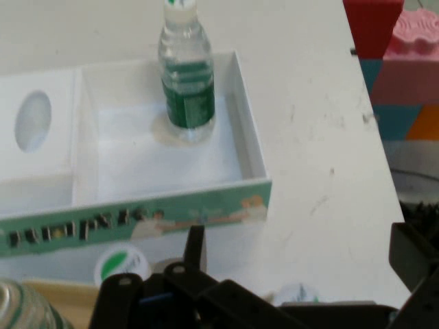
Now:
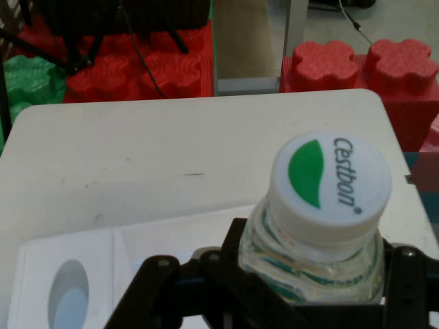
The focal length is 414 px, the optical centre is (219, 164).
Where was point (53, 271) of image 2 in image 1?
[21, 98]
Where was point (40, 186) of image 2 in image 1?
[15, 51]
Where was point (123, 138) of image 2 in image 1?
[93, 14]
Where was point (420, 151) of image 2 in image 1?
[384, 58]
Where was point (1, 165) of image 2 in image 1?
out of view
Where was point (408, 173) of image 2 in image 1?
[353, 47]
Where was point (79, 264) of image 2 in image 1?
[44, 93]
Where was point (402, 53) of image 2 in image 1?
out of view
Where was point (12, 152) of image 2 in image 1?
out of view
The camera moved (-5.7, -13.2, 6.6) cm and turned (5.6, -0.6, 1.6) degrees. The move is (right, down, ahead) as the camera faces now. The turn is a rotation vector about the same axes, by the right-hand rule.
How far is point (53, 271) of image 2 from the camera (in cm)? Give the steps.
In image 1: (21, 98)
Lens distortion: small
Without the rotation = (21, 98) rotated by (-5.6, 0.6, -1.6) degrees = (27, 145)
Parallax in y = 145 - 271 = -126 px
Pixels from centre = 145 - 164 = -19 px
Depth = (focal length * move down - pixels from centre * move ahead) / parallax = (414 * (-13.2) - (-19) * 6.6) / (-126) = (-5464.8 - (-125.4)) / (-126) = -5339.4 / (-126) = 42.4 cm
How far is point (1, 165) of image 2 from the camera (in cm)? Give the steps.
In image 1: out of view, so can't triangulate
Depth by eye ≈ 62.4 cm
